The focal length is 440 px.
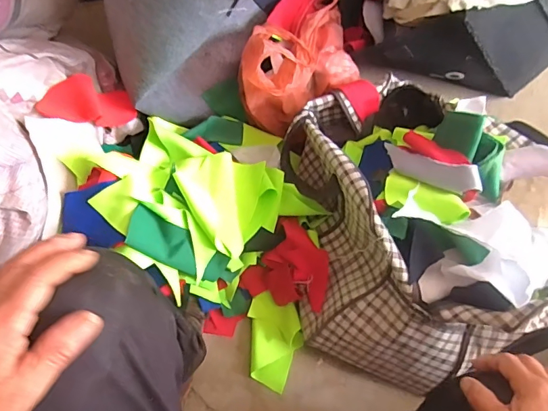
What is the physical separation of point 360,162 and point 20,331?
0.58 m

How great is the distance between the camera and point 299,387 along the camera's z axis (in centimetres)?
68.9

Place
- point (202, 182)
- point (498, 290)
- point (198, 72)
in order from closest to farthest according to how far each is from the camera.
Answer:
point (498, 290) < point (202, 182) < point (198, 72)

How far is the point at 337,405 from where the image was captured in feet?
2.22

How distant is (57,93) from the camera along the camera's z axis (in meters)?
0.70

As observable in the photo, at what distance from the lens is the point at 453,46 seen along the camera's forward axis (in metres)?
0.74

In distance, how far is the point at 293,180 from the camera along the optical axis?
722 millimetres

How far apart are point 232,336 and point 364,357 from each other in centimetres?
21.4

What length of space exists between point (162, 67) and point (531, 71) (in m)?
0.66

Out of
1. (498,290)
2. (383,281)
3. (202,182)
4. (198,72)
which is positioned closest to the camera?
(498,290)

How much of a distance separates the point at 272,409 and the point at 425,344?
0.846 ft

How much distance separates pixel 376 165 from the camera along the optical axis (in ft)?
2.33

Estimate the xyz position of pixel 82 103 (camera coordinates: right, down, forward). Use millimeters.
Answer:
(-298, -159, 687)

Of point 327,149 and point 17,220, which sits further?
point 327,149

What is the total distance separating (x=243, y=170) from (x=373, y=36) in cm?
34.4

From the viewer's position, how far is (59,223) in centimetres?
64.9

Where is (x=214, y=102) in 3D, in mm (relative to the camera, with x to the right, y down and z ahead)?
(-108, -185, 803)

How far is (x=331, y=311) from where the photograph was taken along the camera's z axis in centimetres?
65.3

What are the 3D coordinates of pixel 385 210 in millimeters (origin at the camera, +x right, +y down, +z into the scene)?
(150, 7, 599)

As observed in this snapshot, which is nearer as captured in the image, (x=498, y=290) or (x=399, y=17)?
(x=498, y=290)

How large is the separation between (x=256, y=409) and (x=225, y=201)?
32.4cm

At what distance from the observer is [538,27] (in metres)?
0.73
